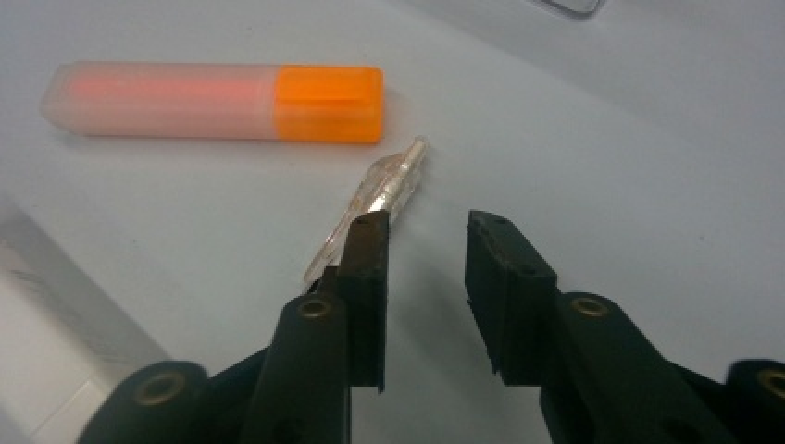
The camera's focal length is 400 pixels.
Question: Please, the length of the orange-capped highlighter?
Answer: Approximately 115 millimetres.

Question: Tell me if the orange-capped highlighter is wider than 45 millimetres.
Answer: No.

Question: What is the depth value of the orange-capped highlighter?
Answer: Approximately 133 millimetres.

